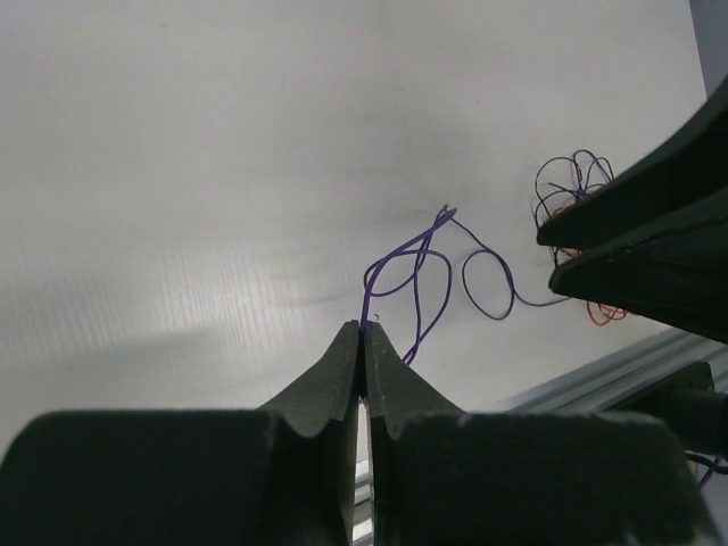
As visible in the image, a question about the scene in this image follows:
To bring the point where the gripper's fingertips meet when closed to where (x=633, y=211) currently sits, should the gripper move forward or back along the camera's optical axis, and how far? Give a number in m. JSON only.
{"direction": "forward", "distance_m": 0.064}

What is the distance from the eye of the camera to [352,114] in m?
0.330

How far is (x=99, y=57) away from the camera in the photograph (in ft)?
0.834

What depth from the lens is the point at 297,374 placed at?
0.966ft

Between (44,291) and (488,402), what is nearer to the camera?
(44,291)

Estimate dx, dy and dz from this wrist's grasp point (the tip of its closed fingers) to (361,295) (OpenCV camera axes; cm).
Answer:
(-0.2, -0.6, 17.2)

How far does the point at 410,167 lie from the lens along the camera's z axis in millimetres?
351

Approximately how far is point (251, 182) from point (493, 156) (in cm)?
21.9

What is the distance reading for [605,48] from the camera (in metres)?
0.491

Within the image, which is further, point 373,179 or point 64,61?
point 373,179

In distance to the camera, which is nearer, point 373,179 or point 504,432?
point 504,432

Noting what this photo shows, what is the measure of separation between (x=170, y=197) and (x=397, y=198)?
162 millimetres

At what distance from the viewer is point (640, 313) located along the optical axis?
0.195 metres

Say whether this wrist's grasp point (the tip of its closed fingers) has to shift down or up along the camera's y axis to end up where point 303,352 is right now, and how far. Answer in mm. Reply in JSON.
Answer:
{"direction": "down", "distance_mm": 31}

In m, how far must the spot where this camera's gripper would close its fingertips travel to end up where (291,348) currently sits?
0.155

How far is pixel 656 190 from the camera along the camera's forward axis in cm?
20.4

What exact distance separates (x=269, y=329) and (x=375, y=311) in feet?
0.262

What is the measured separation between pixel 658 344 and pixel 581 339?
132 millimetres

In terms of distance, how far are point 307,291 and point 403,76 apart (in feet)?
0.628

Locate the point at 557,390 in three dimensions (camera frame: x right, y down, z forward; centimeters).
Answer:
(17.7, 10.3, 41.2)

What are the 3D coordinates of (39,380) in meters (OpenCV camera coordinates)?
(-0.170, 0.052, 0.229)

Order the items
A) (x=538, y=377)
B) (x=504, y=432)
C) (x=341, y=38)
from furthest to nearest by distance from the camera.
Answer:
(x=538, y=377) → (x=341, y=38) → (x=504, y=432)

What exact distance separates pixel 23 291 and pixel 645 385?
0.543 meters

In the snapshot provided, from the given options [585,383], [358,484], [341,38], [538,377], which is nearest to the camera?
[358,484]

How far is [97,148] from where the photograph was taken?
9.84 inches

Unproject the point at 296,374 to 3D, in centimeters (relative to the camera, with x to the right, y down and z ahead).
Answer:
(-4.6, 6.2, 29.4)

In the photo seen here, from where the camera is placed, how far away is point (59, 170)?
0.241 metres
